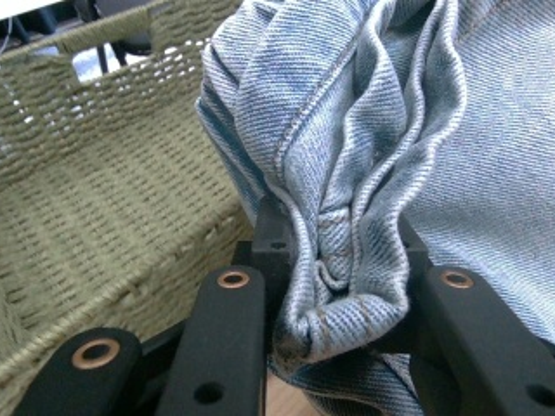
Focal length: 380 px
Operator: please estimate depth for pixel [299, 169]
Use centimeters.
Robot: 9.0
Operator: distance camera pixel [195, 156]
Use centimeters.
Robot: 39.1
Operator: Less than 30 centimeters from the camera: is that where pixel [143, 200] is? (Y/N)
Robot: N.
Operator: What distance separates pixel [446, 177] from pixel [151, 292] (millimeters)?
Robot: 151
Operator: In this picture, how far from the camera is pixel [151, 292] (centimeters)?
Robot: 19.1
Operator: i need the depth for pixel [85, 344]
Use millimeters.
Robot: 61
